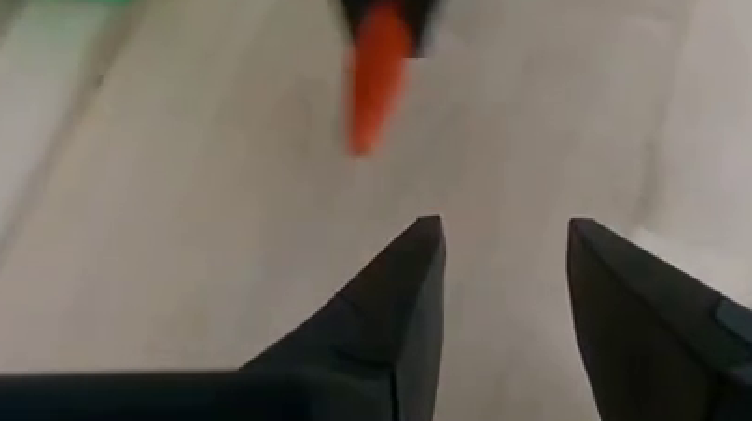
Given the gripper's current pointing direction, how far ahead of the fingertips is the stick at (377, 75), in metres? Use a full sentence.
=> Looking down the gripper's axis, the fingertips are behind the stick at (377, 75) by 0.027 m.
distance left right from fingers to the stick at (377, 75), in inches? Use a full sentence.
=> Taken left-right from the claw, the stick at (377, 75) is located 1.0 in left.
